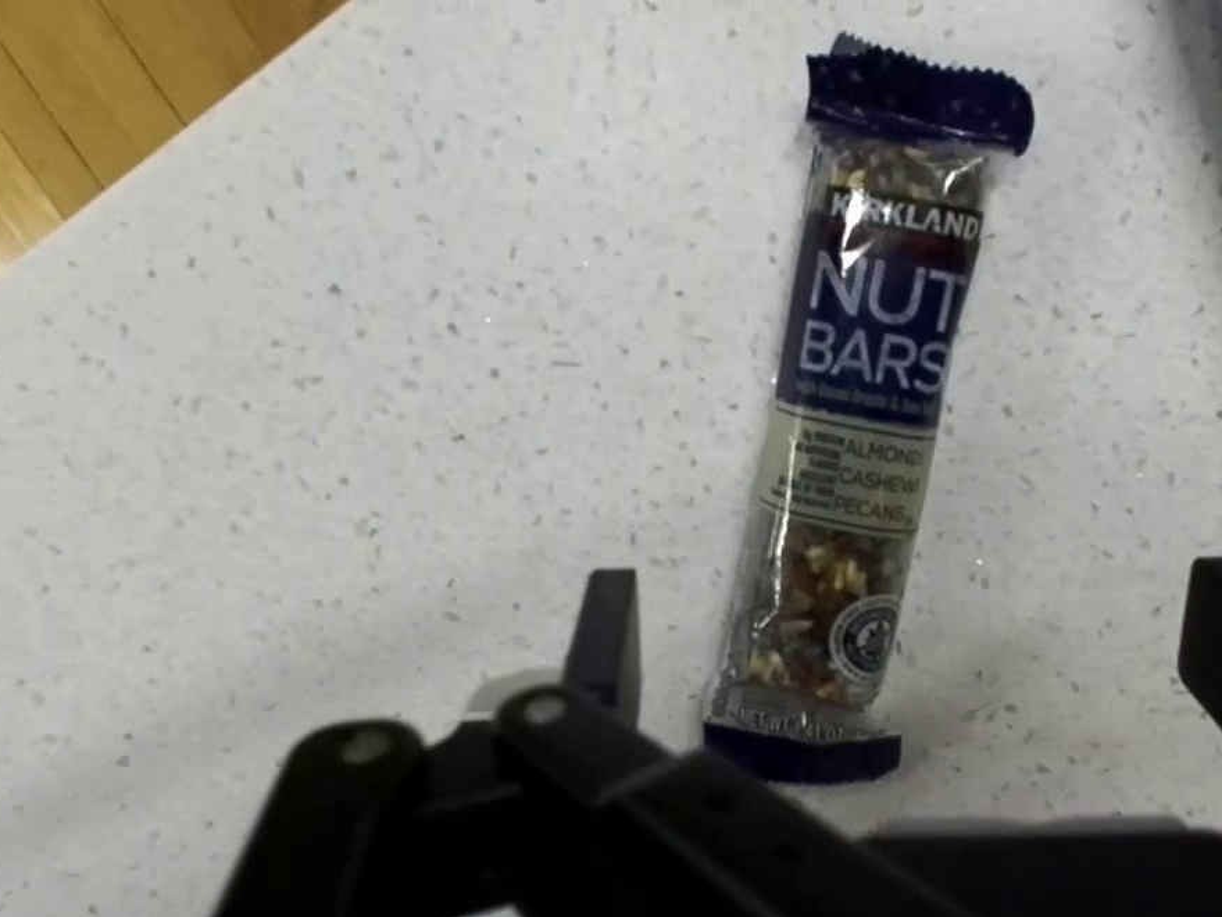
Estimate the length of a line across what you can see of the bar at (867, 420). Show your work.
Physical size ≈ 15.8 cm
Endpoints: (809, 782), (925, 62)
Apparent size = sqrt((925 - 809)^2 + (782 - 62)^2) = 729 px
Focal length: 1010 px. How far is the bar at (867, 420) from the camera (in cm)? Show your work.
Distance = focal length * physical size / apparent size = 1010 * 15.8 / 729 = 21.9 cm
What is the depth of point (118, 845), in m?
0.262
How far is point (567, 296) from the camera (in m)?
0.227
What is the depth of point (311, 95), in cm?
22.3
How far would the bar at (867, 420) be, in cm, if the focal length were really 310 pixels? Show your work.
Distance = focal length * physical size / apparent size = 310 * 15.8 / 729 = 6.7 cm
